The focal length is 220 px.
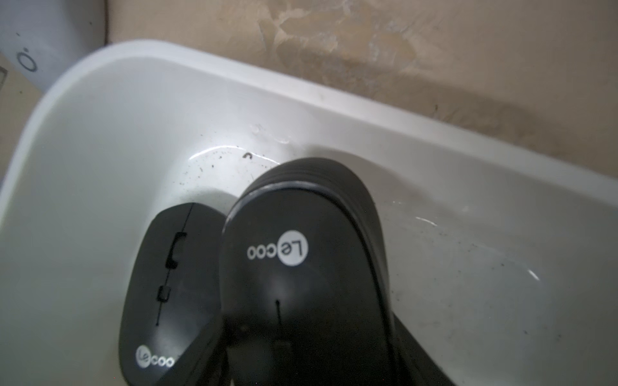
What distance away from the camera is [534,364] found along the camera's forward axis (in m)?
0.105

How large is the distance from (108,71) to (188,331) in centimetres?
10.7

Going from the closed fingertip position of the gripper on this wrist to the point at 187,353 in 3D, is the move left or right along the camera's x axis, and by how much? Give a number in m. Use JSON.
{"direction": "left", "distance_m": 0.033}

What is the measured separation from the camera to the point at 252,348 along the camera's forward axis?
0.205 feet

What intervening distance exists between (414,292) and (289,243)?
3.51 inches

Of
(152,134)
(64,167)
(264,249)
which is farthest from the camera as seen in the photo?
(152,134)

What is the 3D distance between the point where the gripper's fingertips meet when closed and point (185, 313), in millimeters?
57

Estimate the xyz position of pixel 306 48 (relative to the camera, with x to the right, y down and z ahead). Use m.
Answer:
(0.001, -0.084, 0.136)

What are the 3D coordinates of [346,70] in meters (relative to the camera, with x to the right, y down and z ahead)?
(0.025, -0.068, 0.131)

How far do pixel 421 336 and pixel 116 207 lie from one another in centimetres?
17.2

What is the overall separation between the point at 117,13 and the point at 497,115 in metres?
0.266

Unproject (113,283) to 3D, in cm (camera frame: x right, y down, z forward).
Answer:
(-10.9, 4.9, 12.3)

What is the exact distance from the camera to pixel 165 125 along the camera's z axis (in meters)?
0.111

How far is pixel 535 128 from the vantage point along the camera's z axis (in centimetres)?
11.2

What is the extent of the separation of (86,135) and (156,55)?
47mm

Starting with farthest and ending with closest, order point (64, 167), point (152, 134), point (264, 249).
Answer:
point (152, 134)
point (64, 167)
point (264, 249)

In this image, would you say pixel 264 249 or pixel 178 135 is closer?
pixel 264 249

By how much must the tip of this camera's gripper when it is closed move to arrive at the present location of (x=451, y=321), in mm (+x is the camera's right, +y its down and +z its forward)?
(75, 12, 17)

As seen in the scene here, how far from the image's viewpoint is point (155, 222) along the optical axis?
0.114 m

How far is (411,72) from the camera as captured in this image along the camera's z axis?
0.124 metres

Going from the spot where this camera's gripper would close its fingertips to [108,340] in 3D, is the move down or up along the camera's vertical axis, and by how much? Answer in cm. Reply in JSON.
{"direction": "down", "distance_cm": 3.0}

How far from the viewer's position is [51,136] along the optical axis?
0.275 feet

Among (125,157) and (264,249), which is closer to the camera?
(264,249)

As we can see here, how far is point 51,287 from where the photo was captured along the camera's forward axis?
0.325ft

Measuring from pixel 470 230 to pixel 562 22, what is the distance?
0.369ft

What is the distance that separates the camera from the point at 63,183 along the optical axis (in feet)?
0.301
